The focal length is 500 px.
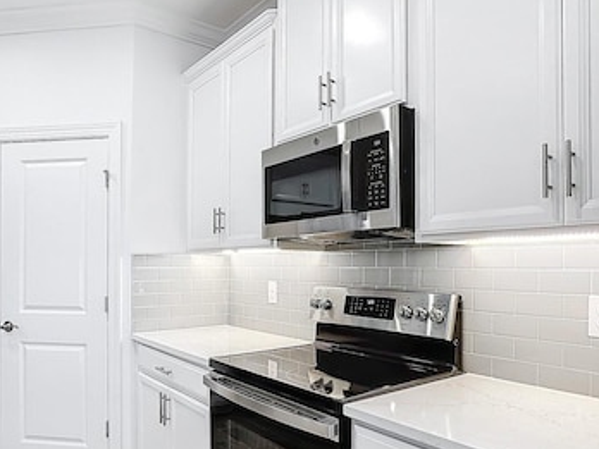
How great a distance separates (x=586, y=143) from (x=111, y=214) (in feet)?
8.01

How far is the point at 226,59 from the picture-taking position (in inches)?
104

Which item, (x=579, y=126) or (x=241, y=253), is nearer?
(x=579, y=126)

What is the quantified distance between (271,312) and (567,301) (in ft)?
5.40

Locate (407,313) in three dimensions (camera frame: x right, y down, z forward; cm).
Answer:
(41, 35, 191)

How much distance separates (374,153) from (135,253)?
174 cm

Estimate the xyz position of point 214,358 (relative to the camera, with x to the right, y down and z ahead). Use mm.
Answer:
(-342, 546, 1983)

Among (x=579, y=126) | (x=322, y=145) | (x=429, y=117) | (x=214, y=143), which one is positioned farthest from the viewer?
(x=214, y=143)

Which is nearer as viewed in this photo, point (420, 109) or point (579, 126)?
point (579, 126)

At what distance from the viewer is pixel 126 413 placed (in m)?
2.79

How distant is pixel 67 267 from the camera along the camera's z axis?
2.91m

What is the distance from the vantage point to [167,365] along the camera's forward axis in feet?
8.02

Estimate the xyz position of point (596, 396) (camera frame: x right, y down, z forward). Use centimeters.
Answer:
(88, 51, 144)

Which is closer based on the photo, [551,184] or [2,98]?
[551,184]

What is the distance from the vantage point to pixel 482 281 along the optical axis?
5.81 feet

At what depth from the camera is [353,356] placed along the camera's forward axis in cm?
203

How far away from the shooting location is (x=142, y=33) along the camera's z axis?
3029 mm

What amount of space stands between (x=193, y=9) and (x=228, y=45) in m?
0.60

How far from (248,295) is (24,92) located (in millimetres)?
1768

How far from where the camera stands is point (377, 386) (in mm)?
1560

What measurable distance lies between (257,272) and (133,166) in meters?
0.94

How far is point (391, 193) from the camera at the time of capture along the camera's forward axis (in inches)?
63.5

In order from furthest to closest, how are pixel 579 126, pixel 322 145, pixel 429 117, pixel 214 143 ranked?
pixel 214 143 → pixel 322 145 → pixel 429 117 → pixel 579 126
